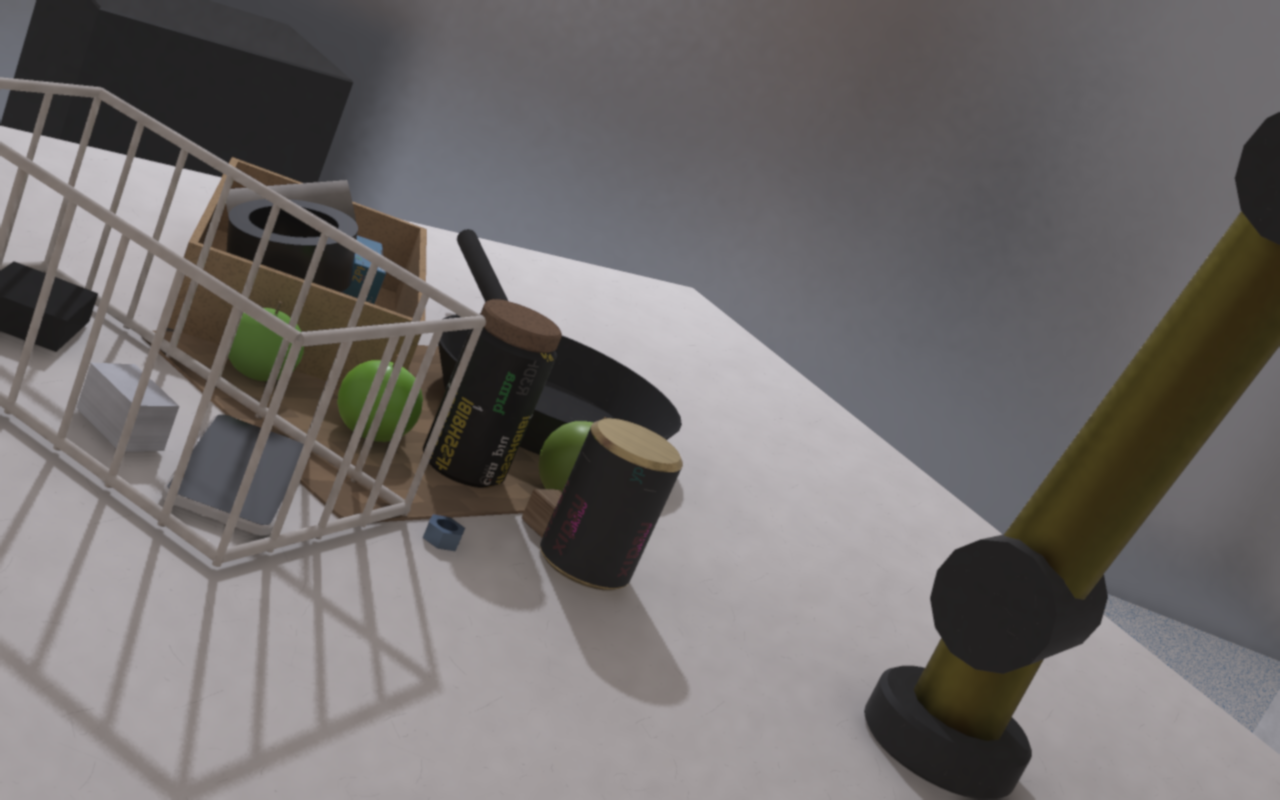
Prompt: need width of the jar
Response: 61 mm.

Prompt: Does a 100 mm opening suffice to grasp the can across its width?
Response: Yes.

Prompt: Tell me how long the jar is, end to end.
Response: 146 mm.

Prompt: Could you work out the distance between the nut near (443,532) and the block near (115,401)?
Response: 240 mm.

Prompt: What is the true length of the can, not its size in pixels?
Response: 124 mm.

